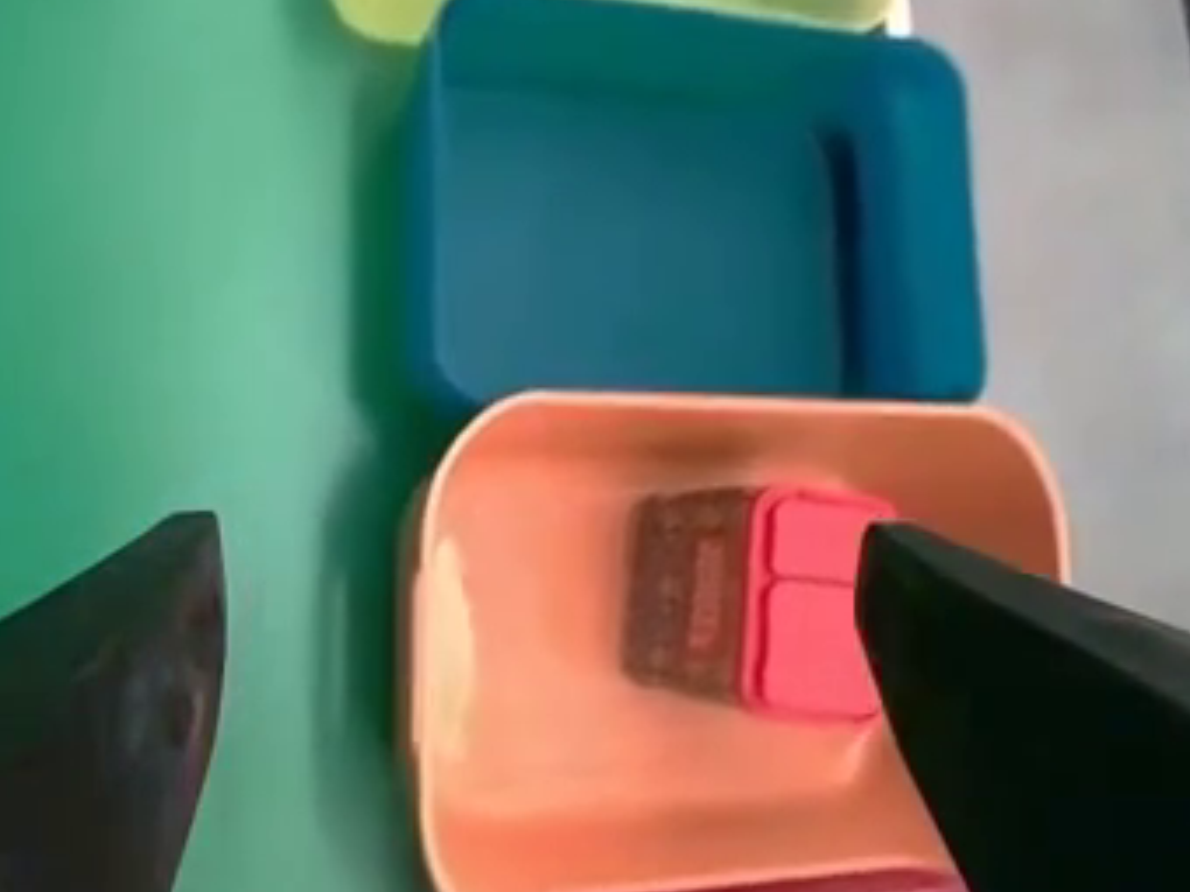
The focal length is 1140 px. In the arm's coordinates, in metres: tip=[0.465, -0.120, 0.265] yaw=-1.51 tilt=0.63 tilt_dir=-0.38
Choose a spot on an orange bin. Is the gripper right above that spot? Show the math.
Orange bin: at (519, 781)
Where the gripper would land: (239, 590)
Offset right in the picture ≈ 0.093 m
Offset up in the picture ≈ -0.060 m
Picture right, in the arm's axes = (cos(yaw), sin(yaw)) = (cos(-1.51), sin(-1.51)) = (0.061, -0.998)
Picture up, in the arm's axes = (-sin(yaw), cos(yaw)) = (0.998, 0.061)
Move = offset right × picture right + offset up × picture up = 0.093 × (0.061, -0.998) + (-0.060) × (0.998, 0.061) = (-0.054, -0.096) m
Goal = tip + move = (0.465, -0.120) + (-0.054, -0.096) = (0.411, -0.216) m
Distance to move = √((-0.054)² + (-0.096)²) = 0.110 m
Lined up (within 0.02 m)? 0.110 ≥ 0.02, so no
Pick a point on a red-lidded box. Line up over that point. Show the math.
Red-lidded box: at (750, 592)
Where the gripper would land: (239, 590)
Offset right in the picture ≈ 0.129 m
Offset up in the picture ≈ -0.001 m
Picture right, in the arm's axes = (cos(yaw), sin(yaw)) = (cos(-1.51), sin(-1.51)) = (0.061, -0.998)
Picture up, in the arm's axes = (-sin(yaw), cos(yaw)) = (0.998, 0.061)
Move = offset right × picture right + offset up × picture up = 0.129 × (0.061, -0.998) + (-0.001) × (0.998, 0.061) = (0.007, -0.129) m
Goal = tip + move = (0.465, -0.120) + (0.007, -0.129) = (0.472, -0.249) m
Distance to move = √(0.007² + (-0.129)²) = 0.129 m
Lined up to begin with (within 0.02 m)? 0.129 ≥ 0.02, so no
